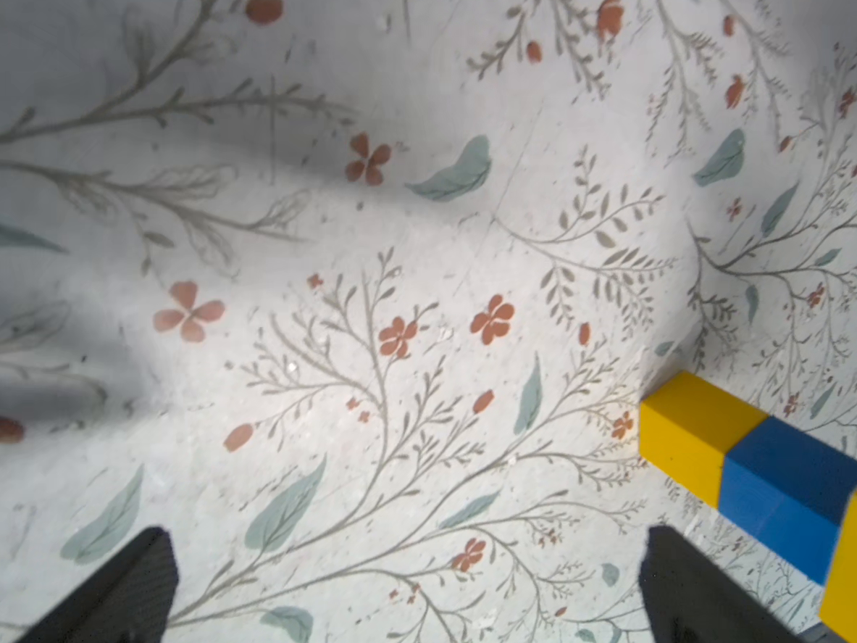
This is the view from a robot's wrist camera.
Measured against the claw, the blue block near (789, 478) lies right.
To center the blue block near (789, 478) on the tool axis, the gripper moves 14.2 cm to the right and 5.5 cm down.
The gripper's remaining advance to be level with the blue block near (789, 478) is 6.5 cm.
